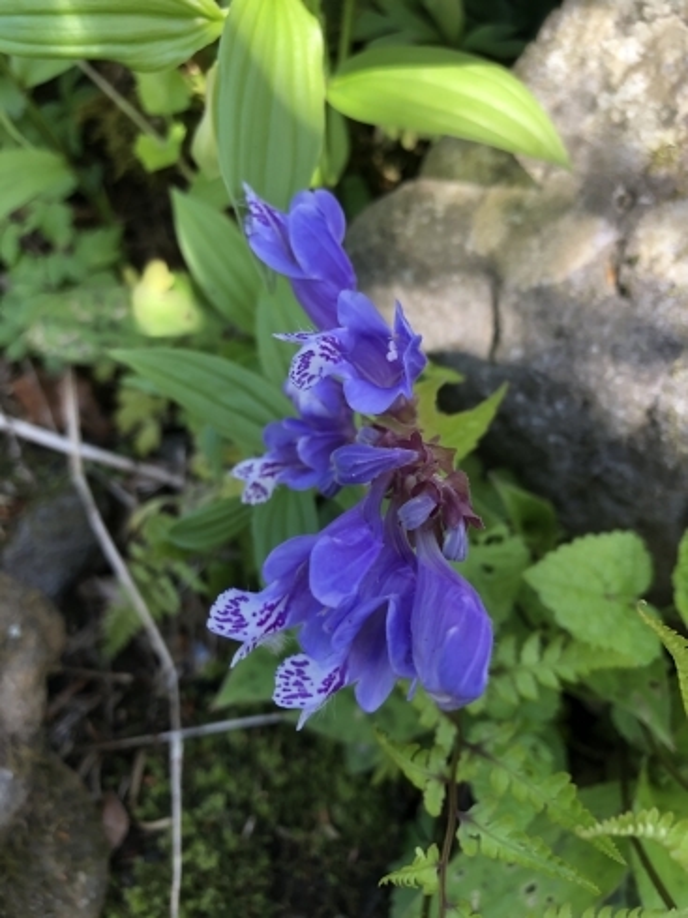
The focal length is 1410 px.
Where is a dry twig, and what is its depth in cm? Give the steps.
Position in the image: (192, 731)
Edges: (83, 750), (287, 716)
Span in pixels = √((287 − 83)² + (750 − 716)²) = 207 px
True span ≈ 6.5 cm
Distance = focal length × true span ÷ span in pixels = 1410 × 6.5 ÷ 207 = 44.3 cm
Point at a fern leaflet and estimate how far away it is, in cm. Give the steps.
Position in the image: (512, 845)
Edges: (462, 821), (598, 890)
Span in pixels = √((598 − 462)² + (890 − 821)²) = 153 px
True span ≈ 3.6 cm
Distance = focal length × true span ÷ span in pixels = 1410 × 3.6 ÷ 153 = 33.2 cm
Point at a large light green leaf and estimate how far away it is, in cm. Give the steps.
Position in the image: (445, 100)
Edges: (338, 72), (553, 128)
Span in pixels = √((553 − 338)² + (128 − 72)²) = 222 px
True span ≈ 6.2 cm
Distance = focal length × true span ÷ span in pixels = 1410 × 6.2 ÷ 222 = 39.4 cm
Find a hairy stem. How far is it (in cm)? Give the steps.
Position in the image: (448, 829)
Edges: (441, 917), (458, 733)
Span in pixels = √((458 − 441)² + (917 − 733)²) = 185 px
True span ≈ 4.5 cm
Distance = focal length × true span ÷ span in pixels = 1410 × 4.5 ÷ 185 = 34.3 cm
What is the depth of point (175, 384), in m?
0.398
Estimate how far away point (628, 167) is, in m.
0.387
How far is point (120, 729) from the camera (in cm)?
44.5
